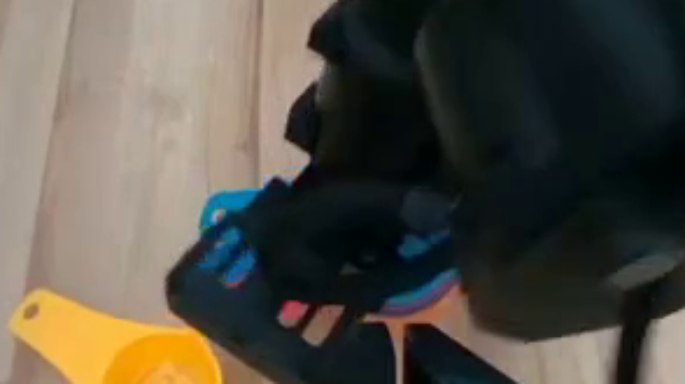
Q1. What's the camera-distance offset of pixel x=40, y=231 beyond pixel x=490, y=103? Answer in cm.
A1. About 31.4 cm

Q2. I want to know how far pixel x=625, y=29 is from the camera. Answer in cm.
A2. About 13.6 cm

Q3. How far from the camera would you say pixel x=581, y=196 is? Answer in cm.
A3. About 13.3 cm

